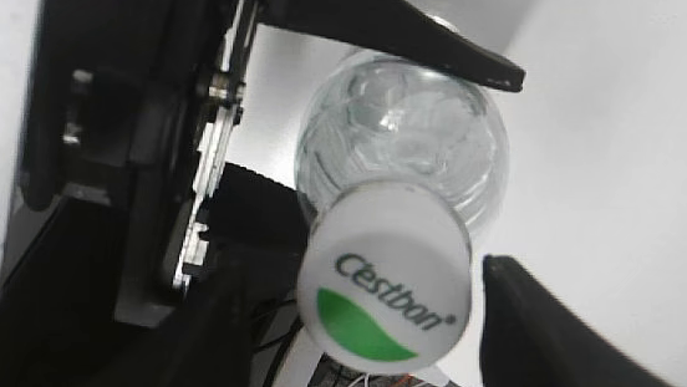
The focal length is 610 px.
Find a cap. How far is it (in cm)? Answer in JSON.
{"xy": [387, 294], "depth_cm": 10.1}
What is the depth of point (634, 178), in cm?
27.4
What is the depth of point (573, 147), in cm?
27.0
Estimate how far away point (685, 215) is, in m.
0.28
